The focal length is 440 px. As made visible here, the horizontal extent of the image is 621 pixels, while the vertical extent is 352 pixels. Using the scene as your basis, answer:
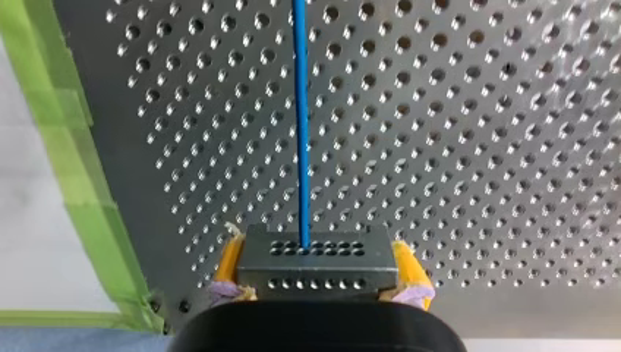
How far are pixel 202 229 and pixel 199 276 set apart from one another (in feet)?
0.175

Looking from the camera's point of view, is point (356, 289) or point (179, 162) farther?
point (179, 162)

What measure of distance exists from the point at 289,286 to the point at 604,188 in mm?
271

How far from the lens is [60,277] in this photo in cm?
40.2

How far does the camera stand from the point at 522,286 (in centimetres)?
35.0

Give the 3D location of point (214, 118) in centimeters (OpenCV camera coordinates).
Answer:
(-6.5, -4.7, 29.3)

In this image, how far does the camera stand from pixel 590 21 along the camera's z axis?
23.9 centimetres

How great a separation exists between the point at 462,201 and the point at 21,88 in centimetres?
31.0

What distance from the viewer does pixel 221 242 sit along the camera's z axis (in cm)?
35.3

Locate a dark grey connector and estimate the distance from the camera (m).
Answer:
(318,273), 0.113 m

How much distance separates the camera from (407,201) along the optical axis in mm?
315

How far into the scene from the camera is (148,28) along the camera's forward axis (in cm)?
26.4

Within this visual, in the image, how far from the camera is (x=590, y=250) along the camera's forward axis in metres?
0.324

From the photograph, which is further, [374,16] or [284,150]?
[284,150]

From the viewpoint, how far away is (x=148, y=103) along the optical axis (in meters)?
0.291

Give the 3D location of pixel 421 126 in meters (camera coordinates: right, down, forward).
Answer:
(0.070, -0.040, 0.284)

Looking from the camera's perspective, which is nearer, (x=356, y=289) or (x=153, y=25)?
(x=356, y=289)

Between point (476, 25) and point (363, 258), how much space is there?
18.8 cm
